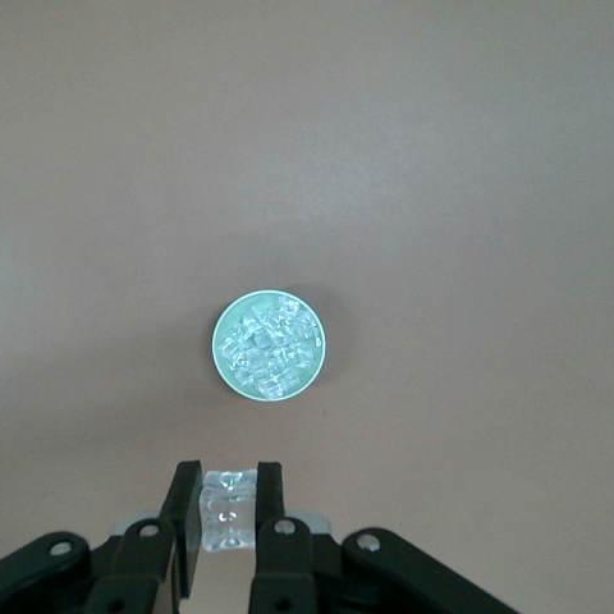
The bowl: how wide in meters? 0.137
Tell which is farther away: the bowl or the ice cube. bowl
